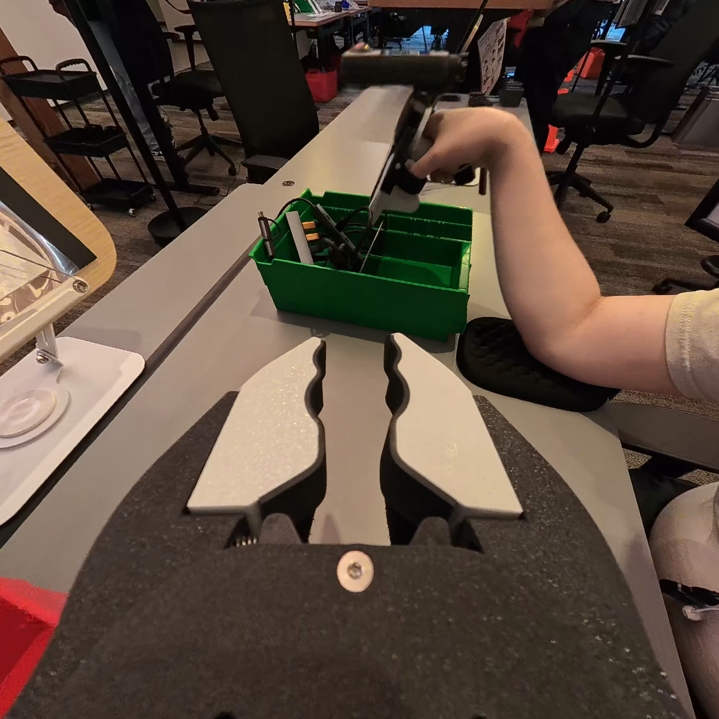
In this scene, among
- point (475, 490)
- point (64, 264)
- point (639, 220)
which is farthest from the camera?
point (639, 220)

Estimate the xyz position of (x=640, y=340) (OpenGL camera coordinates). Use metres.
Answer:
(0.288, 0.020, -0.310)

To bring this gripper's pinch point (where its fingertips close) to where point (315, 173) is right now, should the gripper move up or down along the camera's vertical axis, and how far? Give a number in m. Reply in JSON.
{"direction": "up", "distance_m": 0.532}

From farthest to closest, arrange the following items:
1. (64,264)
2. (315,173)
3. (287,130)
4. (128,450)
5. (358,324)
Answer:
1. (287,130)
2. (315,173)
3. (358,324)
4. (128,450)
5. (64,264)

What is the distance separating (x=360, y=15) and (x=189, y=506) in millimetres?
6923

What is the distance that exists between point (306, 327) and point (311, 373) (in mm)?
363

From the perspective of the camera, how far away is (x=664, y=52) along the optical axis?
1.570m

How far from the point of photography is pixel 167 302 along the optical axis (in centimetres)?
48.8

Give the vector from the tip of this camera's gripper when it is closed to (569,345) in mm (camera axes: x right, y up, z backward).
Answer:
(246, 8, -209)

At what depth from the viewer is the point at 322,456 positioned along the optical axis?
73 millimetres

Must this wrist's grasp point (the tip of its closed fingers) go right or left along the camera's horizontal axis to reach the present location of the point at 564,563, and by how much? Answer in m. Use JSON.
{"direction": "right", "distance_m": 0.038}

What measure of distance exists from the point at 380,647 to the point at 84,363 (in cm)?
51.9

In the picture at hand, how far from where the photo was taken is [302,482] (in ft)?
0.223

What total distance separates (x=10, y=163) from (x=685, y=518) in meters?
0.787

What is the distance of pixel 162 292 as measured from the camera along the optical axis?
503 millimetres

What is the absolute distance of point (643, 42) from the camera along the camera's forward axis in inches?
106.19

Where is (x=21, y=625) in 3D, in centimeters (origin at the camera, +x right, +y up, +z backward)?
(-25.4, -20.0, -22.7)

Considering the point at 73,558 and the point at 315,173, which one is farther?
the point at 315,173

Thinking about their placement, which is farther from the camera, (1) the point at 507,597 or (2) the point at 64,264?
(2) the point at 64,264

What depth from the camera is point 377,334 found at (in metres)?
0.448

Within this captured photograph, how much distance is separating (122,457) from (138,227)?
226.0cm

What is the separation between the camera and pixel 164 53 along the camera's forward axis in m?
2.141

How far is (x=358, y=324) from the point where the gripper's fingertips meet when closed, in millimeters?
315

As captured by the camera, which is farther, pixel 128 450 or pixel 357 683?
pixel 128 450

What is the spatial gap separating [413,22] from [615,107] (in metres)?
1.234

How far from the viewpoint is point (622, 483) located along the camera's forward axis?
317mm

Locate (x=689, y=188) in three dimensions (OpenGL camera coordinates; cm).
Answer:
(254.1, 131.3, -232.2)
